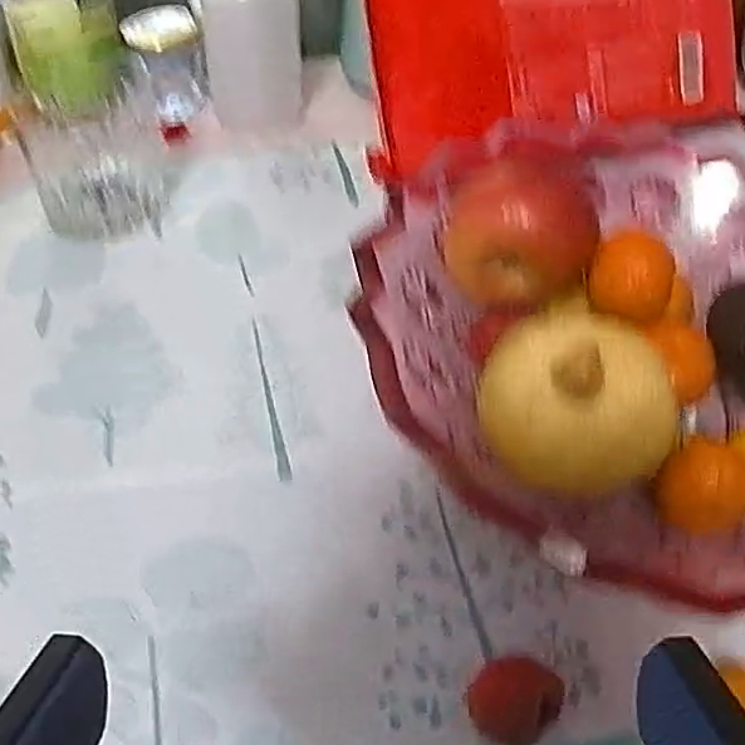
What gripper opening do I need for the yellow pear near x=579, y=410? Answer in a sentence.
Answer: Width-wise, the yellow pear near x=579, y=410 comes in at 7.0 centimeters.
Determine the distance from the yellow pear near x=579, y=410 to the red fruit near x=516, y=692. Answer in a sentence.
Answer: The yellow pear near x=579, y=410 and the red fruit near x=516, y=692 are 9.7 centimeters apart.
